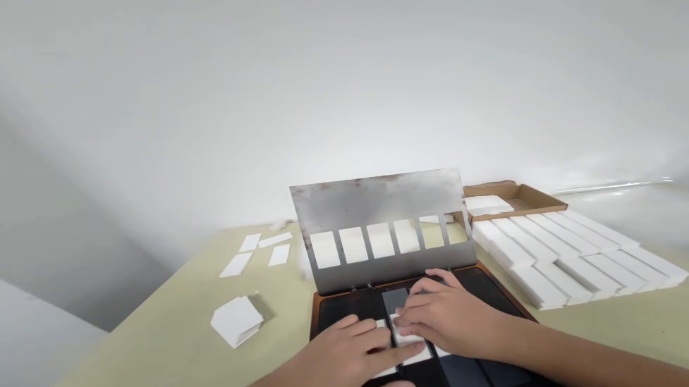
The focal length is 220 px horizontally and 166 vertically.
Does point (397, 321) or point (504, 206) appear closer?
point (397, 321)

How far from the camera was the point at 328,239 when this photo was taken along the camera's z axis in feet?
1.23

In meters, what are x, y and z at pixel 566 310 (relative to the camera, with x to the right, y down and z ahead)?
(0.322, 0.232, 0.255)

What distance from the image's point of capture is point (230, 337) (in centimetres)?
36.2

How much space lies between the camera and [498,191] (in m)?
0.57

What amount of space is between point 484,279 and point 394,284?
156mm

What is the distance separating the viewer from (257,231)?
660 millimetres

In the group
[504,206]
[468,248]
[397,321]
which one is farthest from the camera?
[504,206]

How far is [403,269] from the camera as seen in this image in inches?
14.51

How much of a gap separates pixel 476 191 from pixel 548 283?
1.150ft

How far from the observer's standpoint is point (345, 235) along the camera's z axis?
1.226 ft

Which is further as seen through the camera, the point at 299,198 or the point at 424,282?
the point at 299,198

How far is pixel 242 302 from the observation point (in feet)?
1.35

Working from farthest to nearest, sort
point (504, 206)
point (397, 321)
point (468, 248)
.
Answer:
point (504, 206) → point (468, 248) → point (397, 321)

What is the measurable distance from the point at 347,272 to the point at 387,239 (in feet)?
0.31

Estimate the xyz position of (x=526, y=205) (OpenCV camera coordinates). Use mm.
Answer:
(511, 44, 535)

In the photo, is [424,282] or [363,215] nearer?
[424,282]

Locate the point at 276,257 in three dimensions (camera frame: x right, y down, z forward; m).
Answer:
(-0.145, 0.190, 0.531)

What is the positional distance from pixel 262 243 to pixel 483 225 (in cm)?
53.0

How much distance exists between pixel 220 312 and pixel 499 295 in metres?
0.45

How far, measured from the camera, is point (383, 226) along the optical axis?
0.37 m

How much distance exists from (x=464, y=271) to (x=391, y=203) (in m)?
0.22

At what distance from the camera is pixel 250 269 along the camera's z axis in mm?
513
